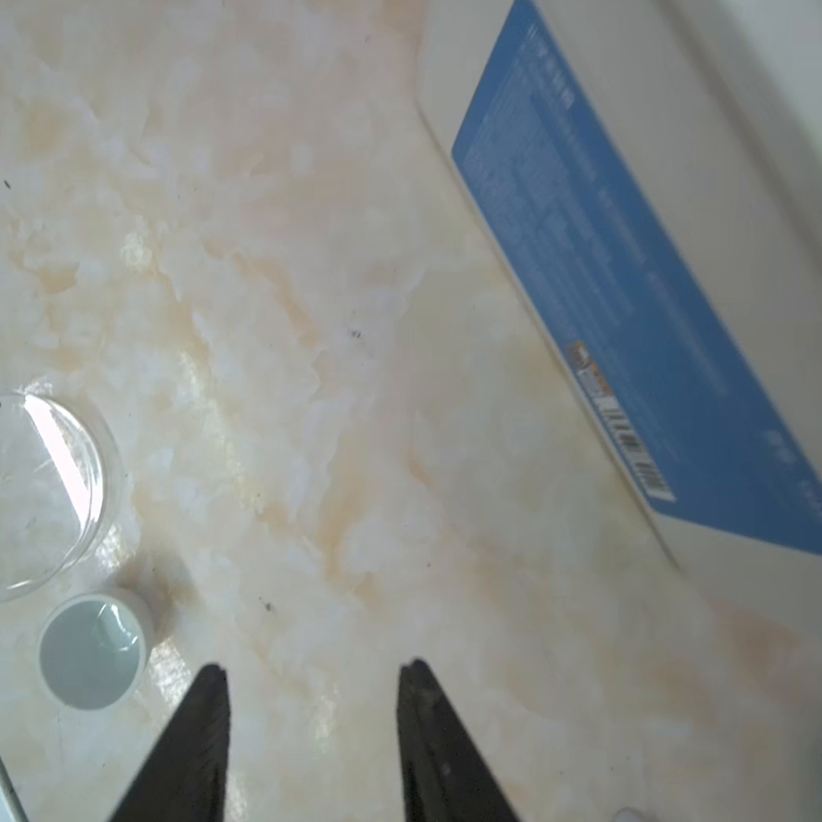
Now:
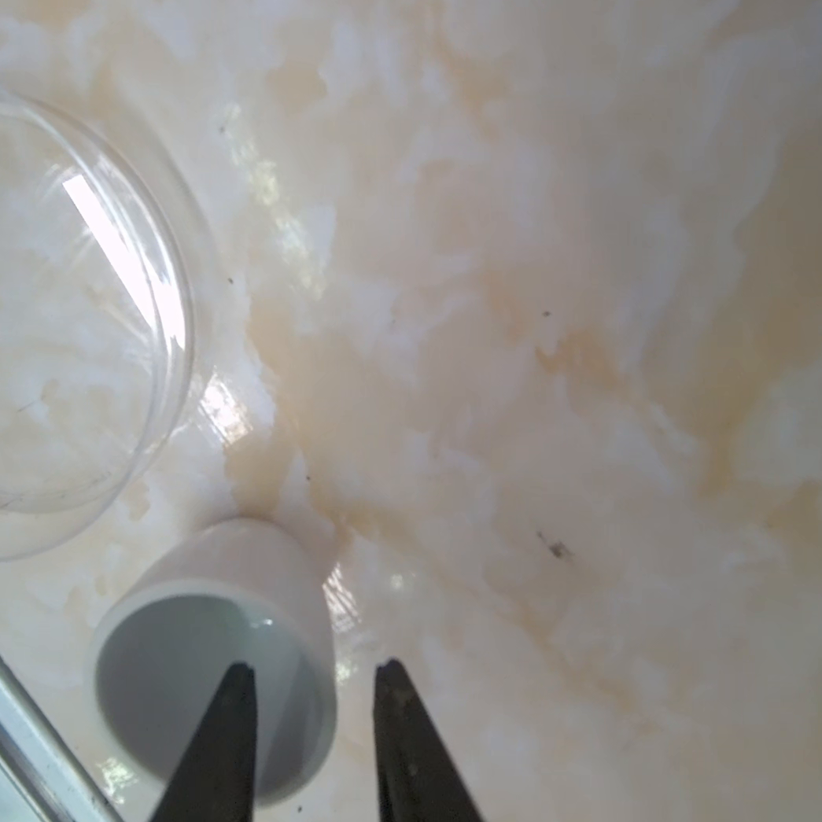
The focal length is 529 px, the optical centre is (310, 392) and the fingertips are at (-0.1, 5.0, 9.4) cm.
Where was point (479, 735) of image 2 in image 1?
[238, 716]
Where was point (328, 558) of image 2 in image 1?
[161, 612]
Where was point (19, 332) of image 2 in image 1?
[21, 494]
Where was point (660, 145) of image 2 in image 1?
[296, 434]
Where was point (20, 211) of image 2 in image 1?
[34, 441]
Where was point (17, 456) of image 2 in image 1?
[6, 557]
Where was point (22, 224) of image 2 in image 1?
[33, 446]
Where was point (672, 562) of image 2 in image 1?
[318, 612]
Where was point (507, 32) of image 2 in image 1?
[241, 390]
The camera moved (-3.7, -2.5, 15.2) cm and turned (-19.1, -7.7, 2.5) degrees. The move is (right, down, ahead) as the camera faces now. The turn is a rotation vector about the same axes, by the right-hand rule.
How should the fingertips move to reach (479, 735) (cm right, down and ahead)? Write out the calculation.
In image 1: (238, 716)
Lens distortion: small
With the camera's turn undone = (238, 716) rotated by (19.1, 7.7, -2.5) degrees = (323, 508)
Disparity in y = 508 - 735 = -227 px
Pixels from centre = 508 - 392 = 116 px
Depth = (focal length × move down - pixels from centre × move ahead) / disparity = (529 × (-2.5) - 116 × 15.2) / (-227) = (-1322.5 - 1763.2) / (-227) = -3085.7 / (-227) = 13.6 cm
Right of the camera ≈ 4.4 cm
Down from the camera ≈ 8.3 cm
From the fingertips = (right, down, depth) - fingertips = (4.4, 8.3, 13.6) - (-0.1, 5.0, 9.4) = (4.5, 3.3, 4.2) cm
Between the fingers? no
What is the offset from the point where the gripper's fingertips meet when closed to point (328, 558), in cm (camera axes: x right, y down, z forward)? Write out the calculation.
In image 1: (161, 612)
Lens distortion: small, but non-square pixels can throw off triangulation
Estimated depth ≈ 12.3 cm
Right of the camera ≈ 0.4 cm
Down from the camera ≈ 3.6 cm
From the fingertips = (right, down, depth) - fingertips = (0.4, 3.6, 12.3) - (-0.1, 5.0, 9.4) = (0.5, -1.4, 2.9) cm
Between the fingers? no
